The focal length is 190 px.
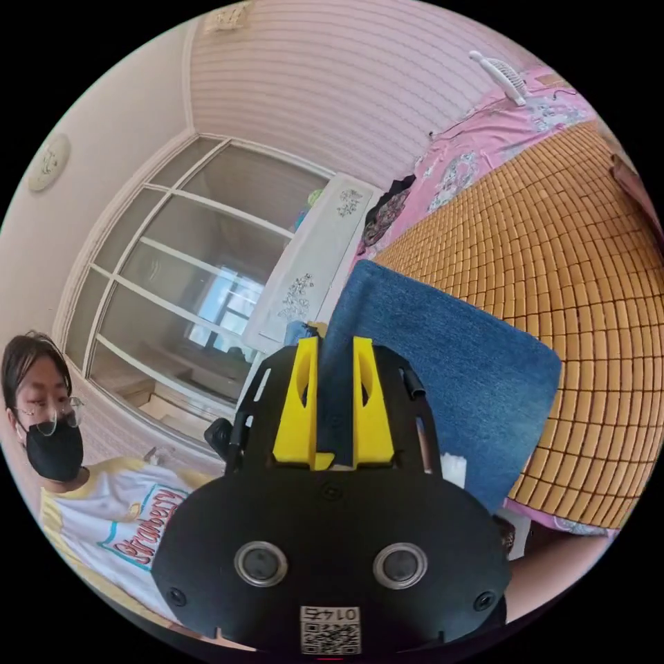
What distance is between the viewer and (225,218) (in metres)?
1.42

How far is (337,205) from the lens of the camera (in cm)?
161.0

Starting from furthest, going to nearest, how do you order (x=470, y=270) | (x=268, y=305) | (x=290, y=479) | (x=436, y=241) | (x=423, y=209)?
(x=268, y=305) > (x=423, y=209) > (x=436, y=241) > (x=470, y=270) > (x=290, y=479)

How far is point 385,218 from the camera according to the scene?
3.810ft

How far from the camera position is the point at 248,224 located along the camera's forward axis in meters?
1.50

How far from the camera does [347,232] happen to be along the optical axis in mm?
1600

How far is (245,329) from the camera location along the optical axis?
1375 mm

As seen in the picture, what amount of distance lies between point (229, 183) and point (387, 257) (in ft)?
6.08

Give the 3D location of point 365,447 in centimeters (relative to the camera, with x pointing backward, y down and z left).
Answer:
(-6.0, 3.7, -1.1)

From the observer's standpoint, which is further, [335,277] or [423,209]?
[335,277]

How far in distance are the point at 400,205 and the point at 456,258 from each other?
0.87 meters

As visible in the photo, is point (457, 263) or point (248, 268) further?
point (248, 268)

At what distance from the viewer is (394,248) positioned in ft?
3.01

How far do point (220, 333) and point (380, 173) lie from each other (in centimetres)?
218.4

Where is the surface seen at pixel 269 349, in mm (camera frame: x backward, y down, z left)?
(-1397, 75, 487)

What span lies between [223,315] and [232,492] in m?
1.68

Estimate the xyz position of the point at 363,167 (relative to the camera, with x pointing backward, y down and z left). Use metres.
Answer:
(-1.524, -1.785, -0.300)

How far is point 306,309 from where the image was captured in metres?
1.47

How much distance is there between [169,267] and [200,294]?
0.42m

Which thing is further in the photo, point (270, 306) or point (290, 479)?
point (270, 306)

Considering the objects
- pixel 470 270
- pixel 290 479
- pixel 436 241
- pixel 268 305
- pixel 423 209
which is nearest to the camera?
pixel 290 479

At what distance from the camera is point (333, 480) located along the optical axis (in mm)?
46

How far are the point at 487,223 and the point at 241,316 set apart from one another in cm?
164.2
